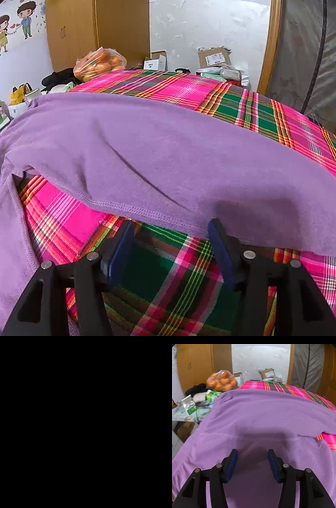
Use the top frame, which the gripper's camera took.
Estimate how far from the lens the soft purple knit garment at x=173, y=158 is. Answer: From the lens, the soft purple knit garment at x=173, y=158 is about 17.1cm away.
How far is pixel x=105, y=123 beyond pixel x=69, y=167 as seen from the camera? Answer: Measured from the camera, pixel x=105, y=123 sits behind pixel x=69, y=167 by 6.1cm.
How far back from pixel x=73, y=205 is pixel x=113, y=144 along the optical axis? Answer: Compared with pixel x=73, y=205, pixel x=113, y=144 is farther from the lens by 5.0cm.
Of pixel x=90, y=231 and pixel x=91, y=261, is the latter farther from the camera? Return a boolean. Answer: False
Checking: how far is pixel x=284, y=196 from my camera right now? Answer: Pixel x=284, y=196 lies at roughly 13.4cm from the camera.
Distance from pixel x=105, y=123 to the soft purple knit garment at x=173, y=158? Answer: The distance separating the soft purple knit garment at x=173, y=158 and pixel x=105, y=123 is roughly 12.1cm.
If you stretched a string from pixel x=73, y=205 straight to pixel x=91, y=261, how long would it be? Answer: Going straight from pixel x=73, y=205 to pixel x=91, y=261 covers 9.1cm.
